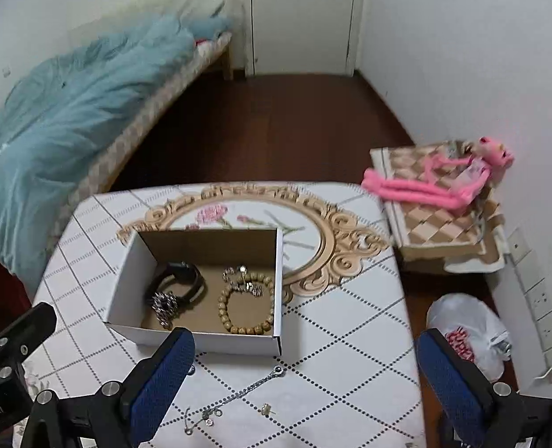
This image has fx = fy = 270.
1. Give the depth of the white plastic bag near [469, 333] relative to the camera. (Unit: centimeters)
51.2
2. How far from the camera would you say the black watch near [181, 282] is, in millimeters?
337
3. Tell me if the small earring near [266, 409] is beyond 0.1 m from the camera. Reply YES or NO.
YES
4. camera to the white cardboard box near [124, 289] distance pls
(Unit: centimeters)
27.1
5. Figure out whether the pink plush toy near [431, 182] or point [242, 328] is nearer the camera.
point [242, 328]
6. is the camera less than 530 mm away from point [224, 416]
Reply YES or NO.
YES
